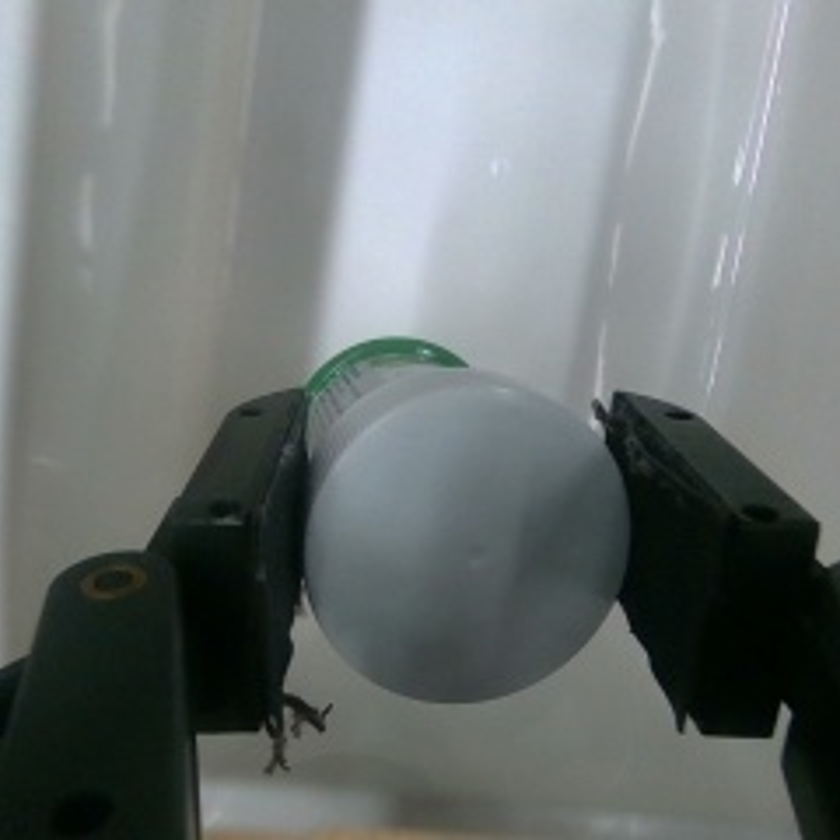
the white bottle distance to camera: 8.8 centimeters
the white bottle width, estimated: 3.8 centimeters
